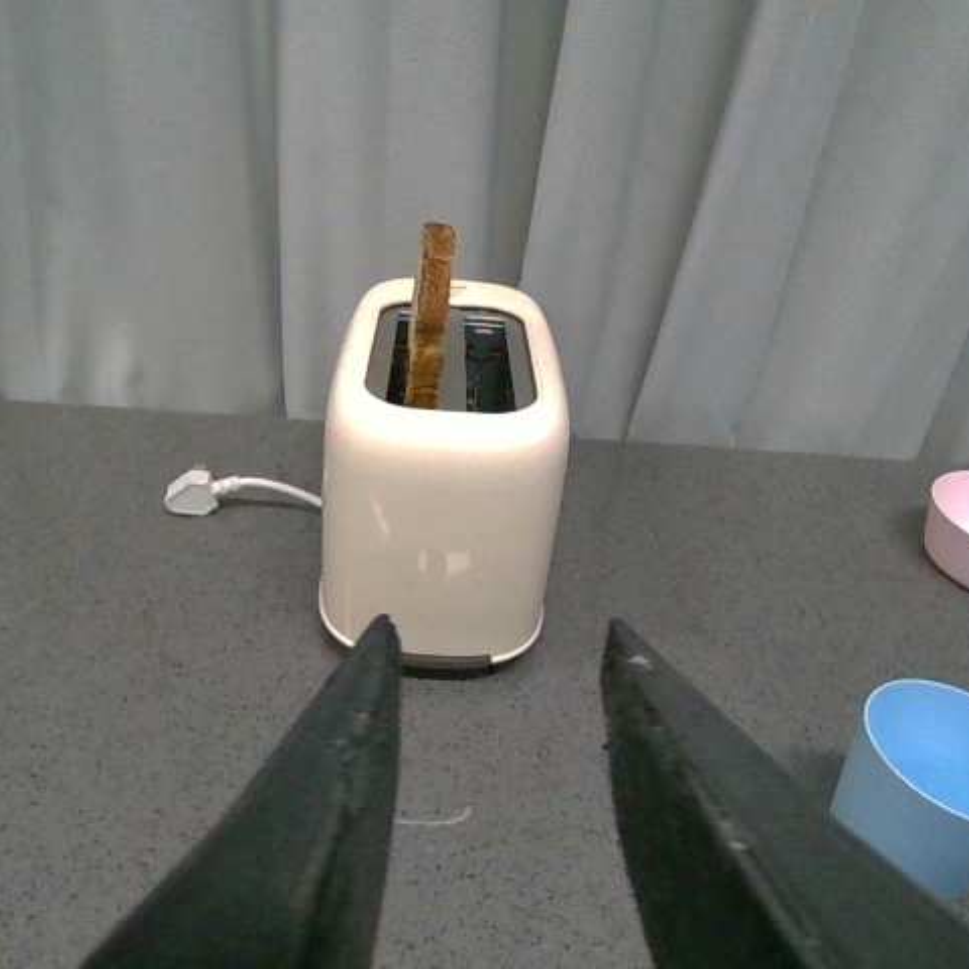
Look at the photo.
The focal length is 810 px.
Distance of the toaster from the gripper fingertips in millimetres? Close to 299 mm.
